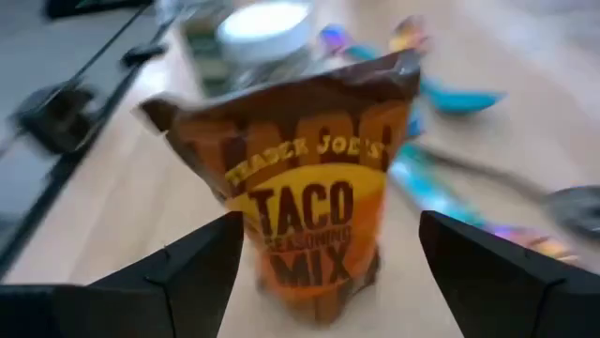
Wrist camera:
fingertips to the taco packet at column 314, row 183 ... 0.02 meters
